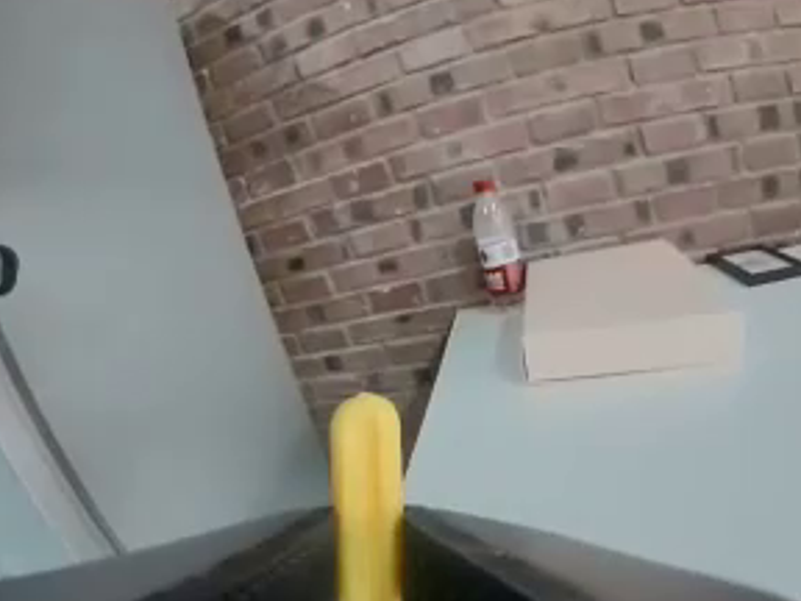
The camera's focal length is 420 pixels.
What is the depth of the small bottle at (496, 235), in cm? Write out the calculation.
Real size: about 19.0 cm
Opposite edges: (487, 183), (507, 295)
Size in the image = sqrt((507 - 487)^2 + (295 - 183)^2) = 114 px
Distance = focal length * real size / size in the image = 420 * 19.0 / 114 = 70.0 cm
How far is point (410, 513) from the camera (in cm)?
10.8
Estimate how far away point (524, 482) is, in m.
0.339
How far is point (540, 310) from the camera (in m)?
0.518
